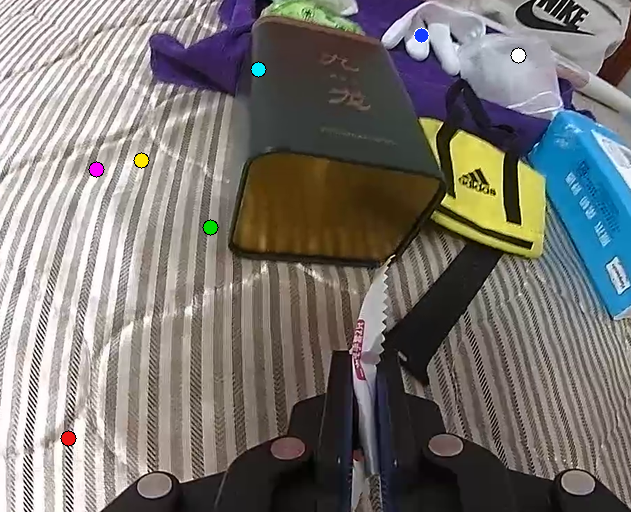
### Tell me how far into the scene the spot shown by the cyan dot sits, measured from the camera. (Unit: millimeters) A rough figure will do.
roughly 171 millimetres

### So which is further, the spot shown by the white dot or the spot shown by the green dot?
the spot shown by the white dot

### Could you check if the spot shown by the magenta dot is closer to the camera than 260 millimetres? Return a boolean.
true

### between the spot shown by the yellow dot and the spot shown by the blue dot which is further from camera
the spot shown by the blue dot

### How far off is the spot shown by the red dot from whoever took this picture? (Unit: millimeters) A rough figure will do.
roughly 122 millimetres

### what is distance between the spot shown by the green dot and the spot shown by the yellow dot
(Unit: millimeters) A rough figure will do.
roughly 56 millimetres

